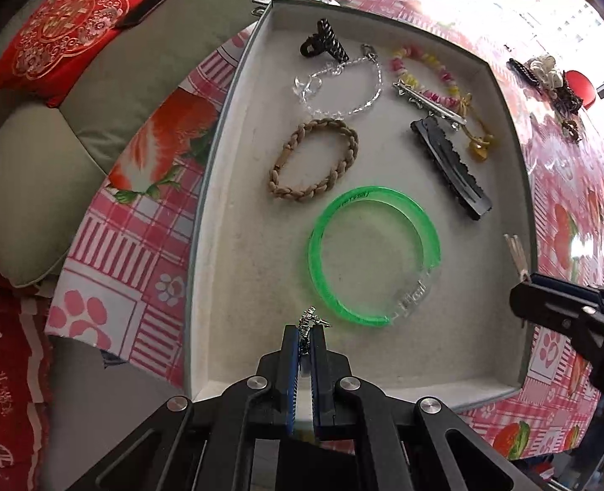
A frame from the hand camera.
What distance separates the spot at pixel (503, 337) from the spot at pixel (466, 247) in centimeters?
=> ~7.7 cm
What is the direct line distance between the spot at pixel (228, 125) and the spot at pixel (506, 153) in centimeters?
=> ~21.0 cm
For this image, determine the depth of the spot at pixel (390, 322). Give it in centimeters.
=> ~13.8 cm
